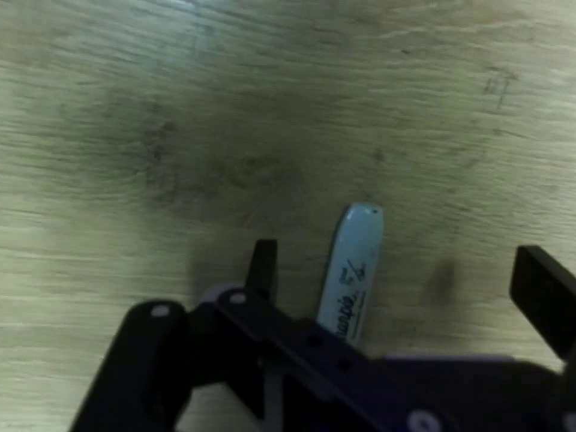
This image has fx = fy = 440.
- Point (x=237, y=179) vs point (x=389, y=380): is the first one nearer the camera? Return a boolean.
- false
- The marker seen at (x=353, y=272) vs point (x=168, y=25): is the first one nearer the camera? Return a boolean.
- false
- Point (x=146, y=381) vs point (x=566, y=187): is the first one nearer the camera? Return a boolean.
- true
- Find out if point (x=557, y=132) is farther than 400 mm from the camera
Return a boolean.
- false
